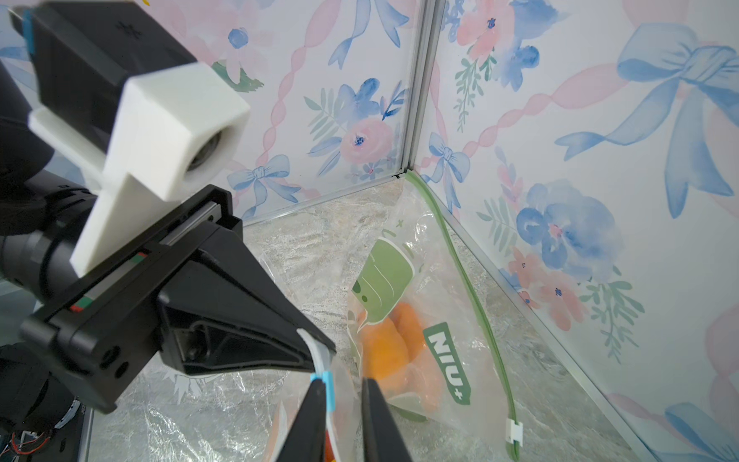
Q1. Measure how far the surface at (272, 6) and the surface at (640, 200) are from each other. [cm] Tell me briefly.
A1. Around 57.1 centimetres.

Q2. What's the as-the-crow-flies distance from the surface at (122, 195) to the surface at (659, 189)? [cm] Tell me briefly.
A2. They're about 48.4 centimetres apart.

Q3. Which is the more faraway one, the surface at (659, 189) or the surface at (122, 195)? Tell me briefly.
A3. The farther one is the surface at (659, 189).

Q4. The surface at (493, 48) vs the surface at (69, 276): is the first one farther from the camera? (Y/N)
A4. Y

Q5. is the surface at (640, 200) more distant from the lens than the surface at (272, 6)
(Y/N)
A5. N

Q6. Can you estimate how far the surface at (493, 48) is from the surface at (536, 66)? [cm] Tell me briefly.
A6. That's roughly 8.5 centimetres.

